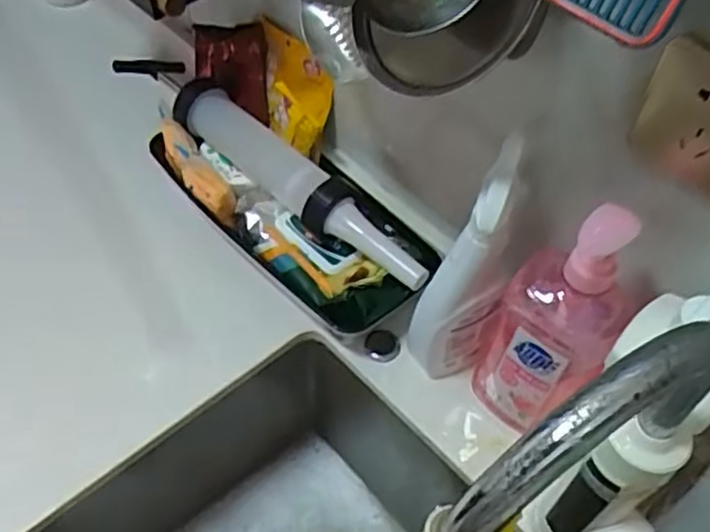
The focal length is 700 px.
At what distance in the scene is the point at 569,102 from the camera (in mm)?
544

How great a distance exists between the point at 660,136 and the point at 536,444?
0.968 feet

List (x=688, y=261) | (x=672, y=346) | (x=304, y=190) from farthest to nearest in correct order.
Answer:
(x=304, y=190), (x=688, y=261), (x=672, y=346)

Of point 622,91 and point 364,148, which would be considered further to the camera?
point 364,148

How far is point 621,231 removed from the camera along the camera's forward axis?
1.560ft

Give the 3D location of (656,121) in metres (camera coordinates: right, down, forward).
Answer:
(0.207, -0.100, 0.483)

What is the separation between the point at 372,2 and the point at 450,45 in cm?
7.1

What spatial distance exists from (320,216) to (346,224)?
4.6cm

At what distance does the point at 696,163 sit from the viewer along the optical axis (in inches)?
19.32

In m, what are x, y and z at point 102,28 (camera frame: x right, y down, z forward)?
(-0.357, -0.336, 0.990)

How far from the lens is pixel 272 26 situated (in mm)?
780

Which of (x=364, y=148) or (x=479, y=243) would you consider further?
(x=364, y=148)

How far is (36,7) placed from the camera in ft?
3.32

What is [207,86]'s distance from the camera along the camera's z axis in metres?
0.80

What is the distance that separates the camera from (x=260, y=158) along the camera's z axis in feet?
2.53

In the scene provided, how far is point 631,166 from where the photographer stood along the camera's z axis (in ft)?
1.68

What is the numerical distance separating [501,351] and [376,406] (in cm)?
27.9

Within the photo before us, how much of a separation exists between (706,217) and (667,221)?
0.086 ft

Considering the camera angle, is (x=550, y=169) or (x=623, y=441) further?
(x=550, y=169)

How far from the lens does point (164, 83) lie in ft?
2.72

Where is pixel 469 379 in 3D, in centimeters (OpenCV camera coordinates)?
(11.5, 11.4, 70.5)

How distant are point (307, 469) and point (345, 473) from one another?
0.05m

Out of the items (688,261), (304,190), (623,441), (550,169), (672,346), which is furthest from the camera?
(304,190)
